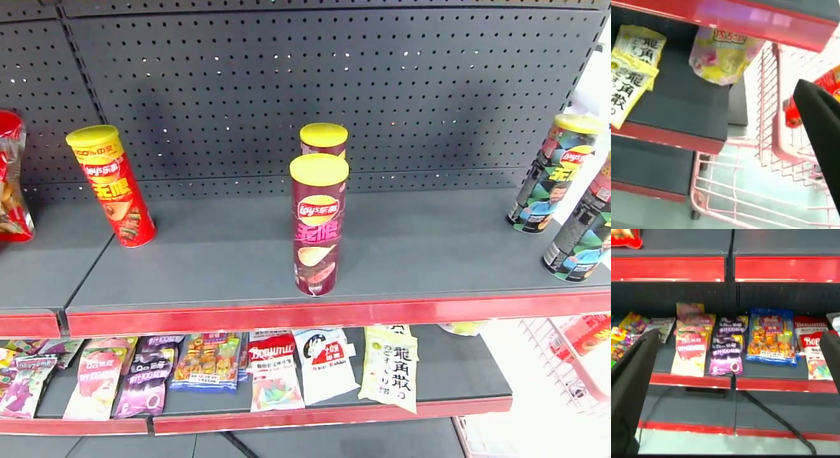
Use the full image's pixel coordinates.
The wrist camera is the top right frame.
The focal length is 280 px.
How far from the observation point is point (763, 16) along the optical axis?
34.8cm

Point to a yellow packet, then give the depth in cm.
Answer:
(624, 76), 66.1 cm

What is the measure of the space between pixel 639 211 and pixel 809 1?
0.94m

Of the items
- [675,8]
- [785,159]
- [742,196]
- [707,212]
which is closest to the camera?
[675,8]

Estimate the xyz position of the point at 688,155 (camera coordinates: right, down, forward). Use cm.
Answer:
(-14.0, 15.5, 106.9)

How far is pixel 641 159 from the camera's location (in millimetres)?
1004

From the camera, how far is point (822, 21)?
1.183 ft

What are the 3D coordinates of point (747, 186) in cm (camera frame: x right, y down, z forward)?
(8.4, 30.3, 126.0)

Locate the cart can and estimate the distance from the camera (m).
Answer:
(836,80), 0.549 m

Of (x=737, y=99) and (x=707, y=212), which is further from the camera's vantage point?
(x=737, y=99)

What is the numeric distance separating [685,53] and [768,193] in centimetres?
76.3

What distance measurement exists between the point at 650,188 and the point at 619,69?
49.0 cm

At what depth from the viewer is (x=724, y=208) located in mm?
1156

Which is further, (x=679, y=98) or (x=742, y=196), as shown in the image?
(x=742, y=196)

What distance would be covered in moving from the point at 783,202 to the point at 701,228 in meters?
0.36

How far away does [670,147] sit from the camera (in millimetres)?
1056

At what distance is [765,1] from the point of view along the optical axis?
339 millimetres

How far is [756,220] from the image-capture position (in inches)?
46.91

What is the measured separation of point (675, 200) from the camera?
3.402ft
